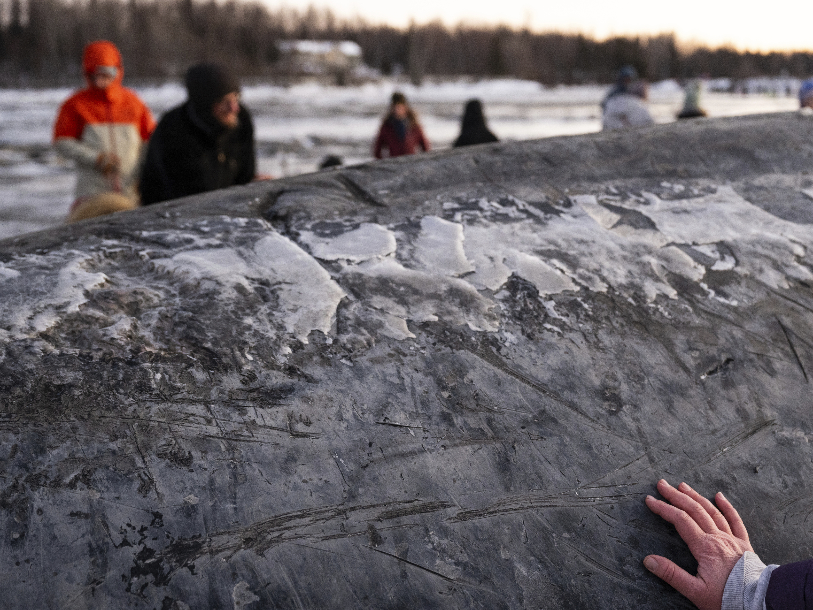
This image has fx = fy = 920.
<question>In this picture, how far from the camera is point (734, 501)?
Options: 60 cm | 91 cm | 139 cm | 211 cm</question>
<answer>211 cm</answer>
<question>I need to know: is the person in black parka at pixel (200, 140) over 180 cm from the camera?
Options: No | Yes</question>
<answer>Yes</answer>
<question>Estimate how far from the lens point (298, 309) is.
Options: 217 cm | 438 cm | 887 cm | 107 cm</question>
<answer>217 cm</answer>
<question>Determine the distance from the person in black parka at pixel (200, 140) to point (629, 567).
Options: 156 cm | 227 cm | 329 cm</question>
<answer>329 cm</answer>
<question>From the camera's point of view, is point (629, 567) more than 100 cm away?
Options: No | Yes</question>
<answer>Yes</answer>
